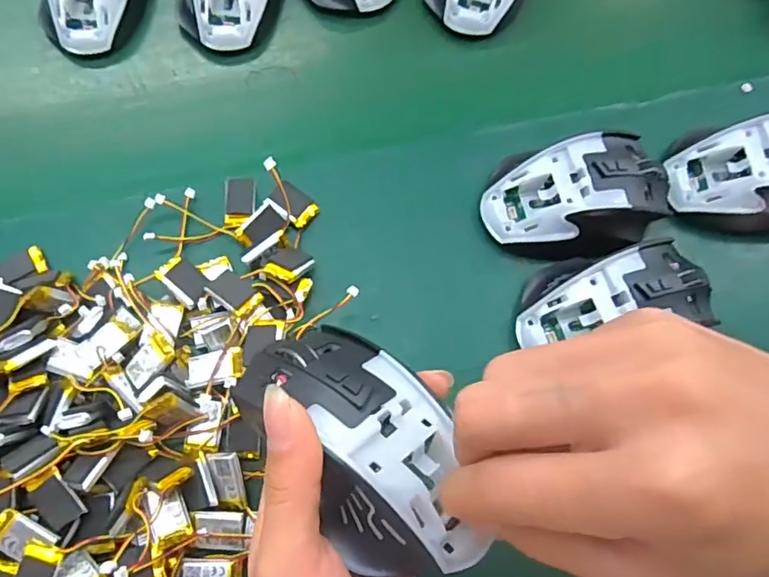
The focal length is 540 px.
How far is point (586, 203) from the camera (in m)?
0.325
